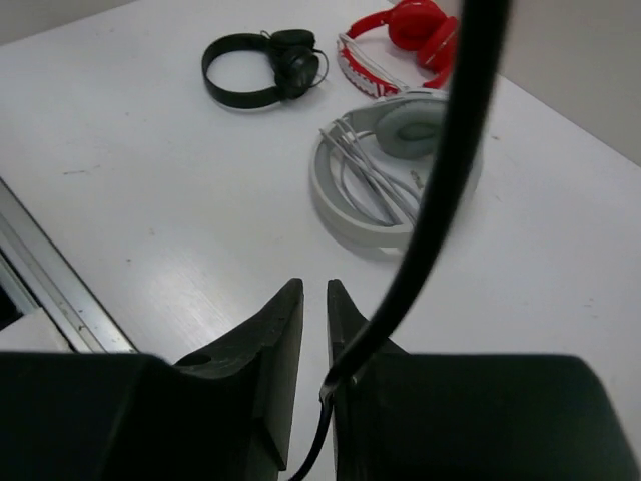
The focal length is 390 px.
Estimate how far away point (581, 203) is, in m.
0.55
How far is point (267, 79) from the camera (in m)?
0.58
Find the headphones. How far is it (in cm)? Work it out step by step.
Pixel: (290, 50)
Edge pixels: (203, 74), (319, 65)
Apparent span = sqrt((319 - 203)**2 + (74 - 65)**2) = 116 px
Real span ~ 17.2 cm
Depth = focal length * real span / apparent span = 390 * 17.2 / 116 = 57.8 cm
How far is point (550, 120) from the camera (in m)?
0.64
